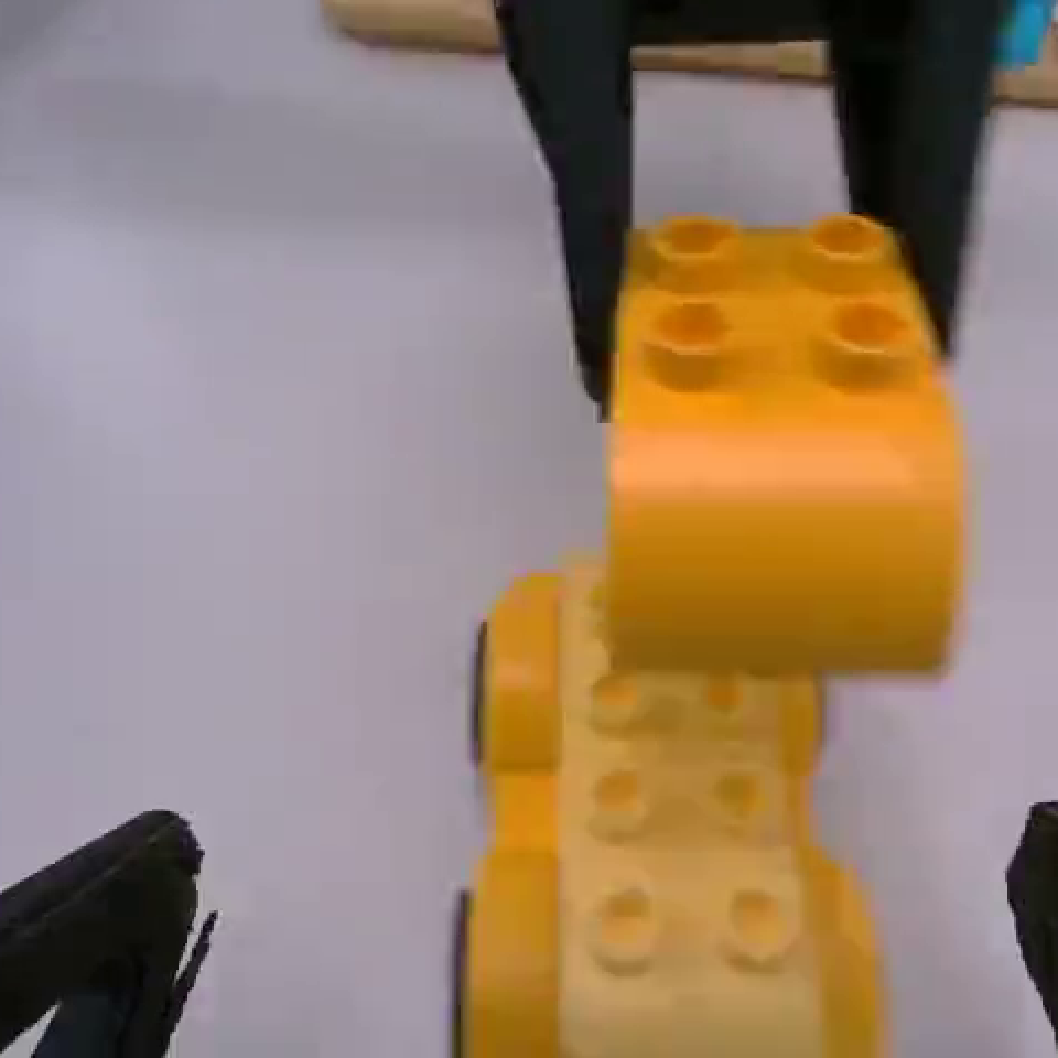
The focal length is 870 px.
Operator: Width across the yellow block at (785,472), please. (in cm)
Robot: Approximately 3.1 centimetres
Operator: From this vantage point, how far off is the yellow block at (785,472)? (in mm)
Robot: Approximately 77 millimetres
